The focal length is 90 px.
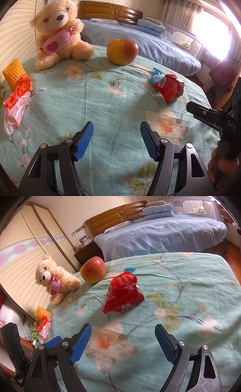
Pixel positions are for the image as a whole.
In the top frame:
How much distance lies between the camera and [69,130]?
0.390 feet

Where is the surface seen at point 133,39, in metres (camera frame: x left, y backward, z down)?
(-0.087, -0.396, -0.306)

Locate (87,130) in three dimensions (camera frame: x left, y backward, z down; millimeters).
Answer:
(32, -94, 34)

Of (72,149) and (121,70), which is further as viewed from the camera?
(121,70)

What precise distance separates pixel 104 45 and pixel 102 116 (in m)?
0.513

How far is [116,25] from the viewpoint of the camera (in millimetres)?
1318

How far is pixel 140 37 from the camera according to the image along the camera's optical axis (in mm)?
414

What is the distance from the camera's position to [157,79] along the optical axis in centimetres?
23.1

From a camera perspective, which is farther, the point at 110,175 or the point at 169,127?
the point at 169,127

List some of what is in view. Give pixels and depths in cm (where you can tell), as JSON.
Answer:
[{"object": "crumpled red snack wrapper", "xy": [169, 89], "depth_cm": 18.6}, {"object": "yellow ridged block", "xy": [13, 74]}, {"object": "small blue scrap", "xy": [156, 75], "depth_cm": 24.6}, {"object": "apple", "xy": [122, 51], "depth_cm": 22.3}, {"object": "orange-and-clear plastic wrapper", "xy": [15, 99]}, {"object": "teddy bear", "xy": [58, 31], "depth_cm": 15.0}]

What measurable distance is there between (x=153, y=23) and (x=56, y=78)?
1.780 m

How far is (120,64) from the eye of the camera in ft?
0.853

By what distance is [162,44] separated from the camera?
0.497m

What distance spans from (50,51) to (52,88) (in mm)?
111

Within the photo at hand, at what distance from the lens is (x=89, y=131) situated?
0.103 meters

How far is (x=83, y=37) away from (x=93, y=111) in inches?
47.95

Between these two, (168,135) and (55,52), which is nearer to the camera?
(168,135)

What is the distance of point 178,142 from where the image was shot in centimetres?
13.6
